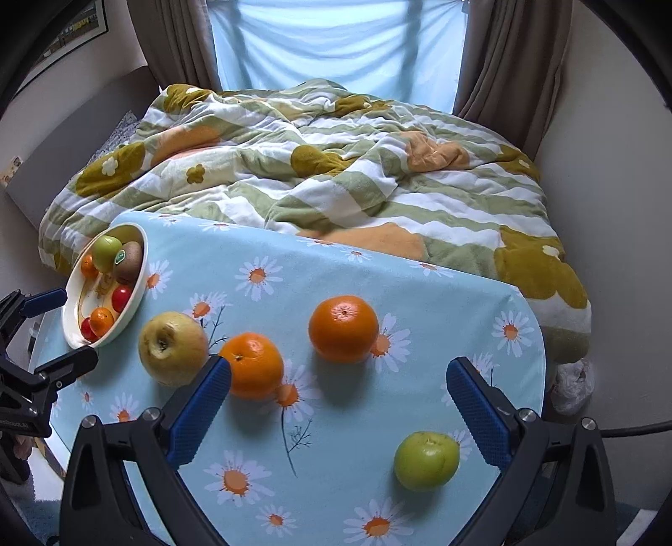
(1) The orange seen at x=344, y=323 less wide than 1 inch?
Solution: no
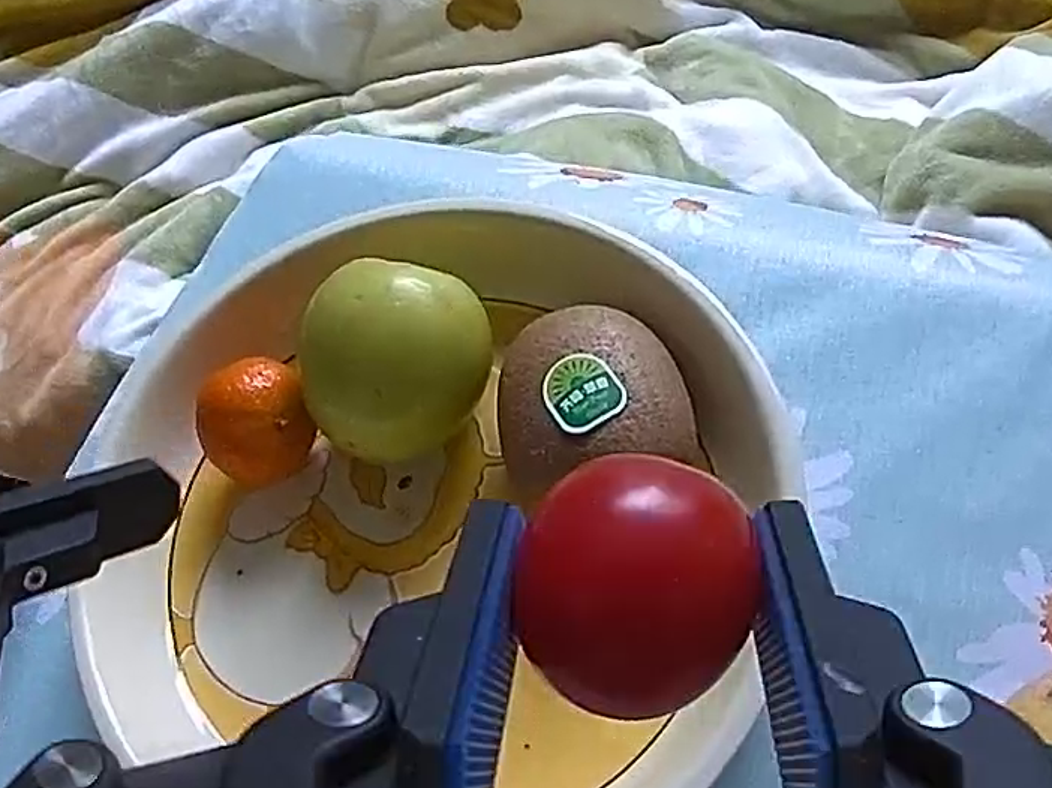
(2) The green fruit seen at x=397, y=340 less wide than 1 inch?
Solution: no
